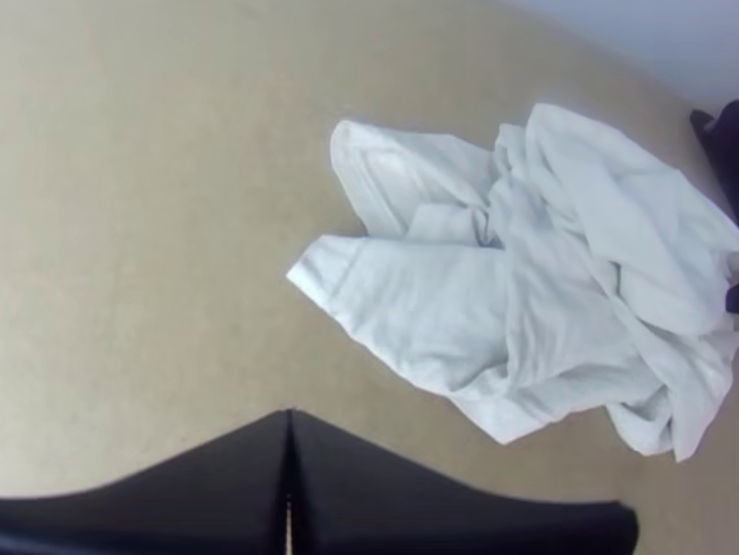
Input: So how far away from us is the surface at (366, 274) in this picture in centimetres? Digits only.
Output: 23.4
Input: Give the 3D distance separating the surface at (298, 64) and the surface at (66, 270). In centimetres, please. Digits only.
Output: 20.1
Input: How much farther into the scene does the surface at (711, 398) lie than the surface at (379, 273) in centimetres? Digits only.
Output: 5.3
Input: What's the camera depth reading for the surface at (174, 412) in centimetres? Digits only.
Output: 19.2
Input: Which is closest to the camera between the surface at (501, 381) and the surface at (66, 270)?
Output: surface at (66, 270)
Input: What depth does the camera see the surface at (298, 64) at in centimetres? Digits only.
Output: 31.5
